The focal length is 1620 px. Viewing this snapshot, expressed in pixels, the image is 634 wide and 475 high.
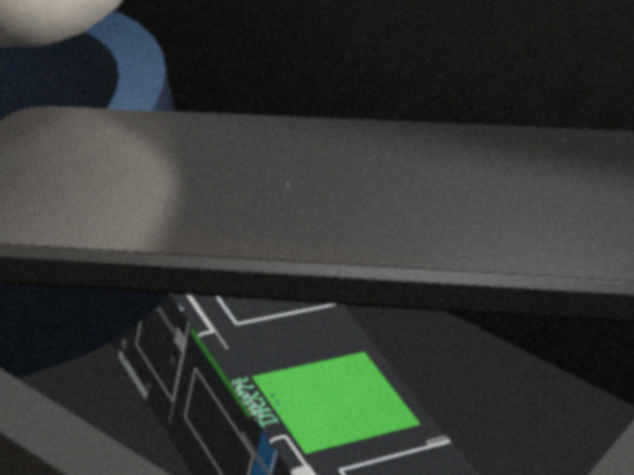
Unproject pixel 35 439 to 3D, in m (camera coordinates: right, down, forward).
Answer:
(-0.040, 0.029, 0.234)

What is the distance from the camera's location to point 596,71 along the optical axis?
0.387 meters

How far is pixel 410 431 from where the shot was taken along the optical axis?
15.40 inches

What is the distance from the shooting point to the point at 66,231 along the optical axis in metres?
0.309

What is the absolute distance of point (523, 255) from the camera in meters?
0.292

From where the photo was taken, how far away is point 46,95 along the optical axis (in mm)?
436

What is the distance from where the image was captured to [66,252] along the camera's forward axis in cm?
30.2

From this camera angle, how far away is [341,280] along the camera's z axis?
29.1cm

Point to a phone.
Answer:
(317, 213)

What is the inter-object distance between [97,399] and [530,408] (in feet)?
0.405

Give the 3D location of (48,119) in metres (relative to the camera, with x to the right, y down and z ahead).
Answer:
(-0.060, -0.026, 0.363)

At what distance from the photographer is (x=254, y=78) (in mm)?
478
